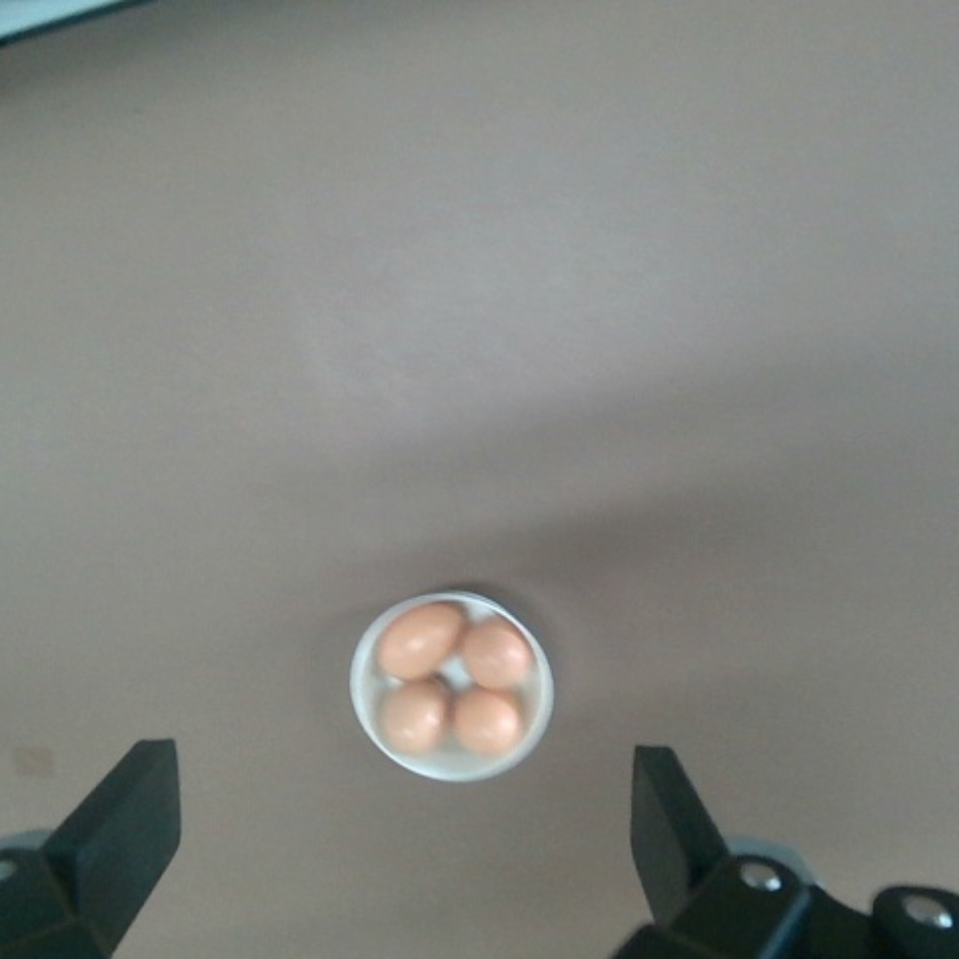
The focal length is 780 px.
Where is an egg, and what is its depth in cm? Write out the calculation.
Position in the image: (422, 638)
Opposite edges: (387, 673), (455, 605)
Size in the image = sqrt((455 - 387)**2 + (673 - 605)**2) = 96 px
Real size ~ 5.8 cm
Distance = focal length * real size / size in the image = 780 * 5.8 / 96 = 47.1 cm
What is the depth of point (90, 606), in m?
0.53
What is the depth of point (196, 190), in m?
0.48
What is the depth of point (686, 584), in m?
0.49
